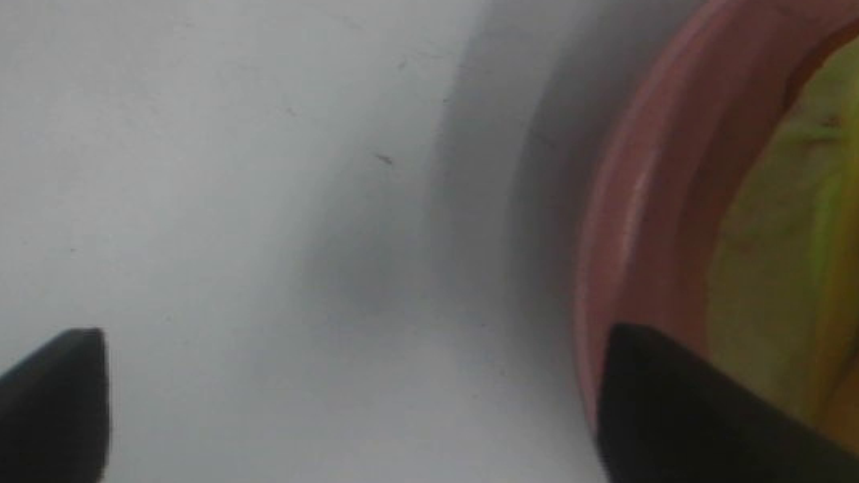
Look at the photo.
The gap between the jaw tips and the sandwich at x=803, y=255 is about 12.8 cm.
The side of the gripper that the pink plate at x=643, y=194 is on is the right.
The camera depth at the pink plate at x=643, y=194 is 21.6 cm.
